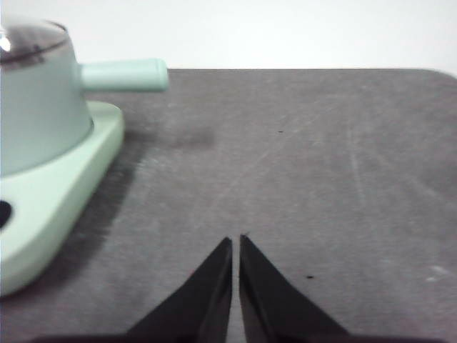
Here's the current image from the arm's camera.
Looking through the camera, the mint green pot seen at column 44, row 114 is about 26.8 centimetres away.
